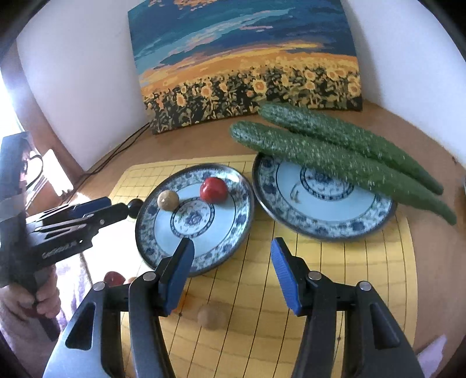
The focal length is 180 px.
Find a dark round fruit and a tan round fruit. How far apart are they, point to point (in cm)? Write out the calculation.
Dark round fruit: at (134, 207), depth ≈ 21.2 cm
Tan round fruit: at (168, 200), depth ≈ 20.0 cm
Gap across the image ≈ 5.6 cm
Depth gap = 21.2 − 20.0 = 1.2 cm
Straight-line distance = √(gap across the image² + depth gap²) = √(5.6² + 1.2²) = 5.7 cm
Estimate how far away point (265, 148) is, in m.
0.190
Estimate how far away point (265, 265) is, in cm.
15.0
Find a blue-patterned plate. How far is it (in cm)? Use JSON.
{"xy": [233, 232], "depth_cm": 17.1}
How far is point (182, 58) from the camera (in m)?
0.288
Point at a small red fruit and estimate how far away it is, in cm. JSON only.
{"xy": [213, 190], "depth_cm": 18.5}
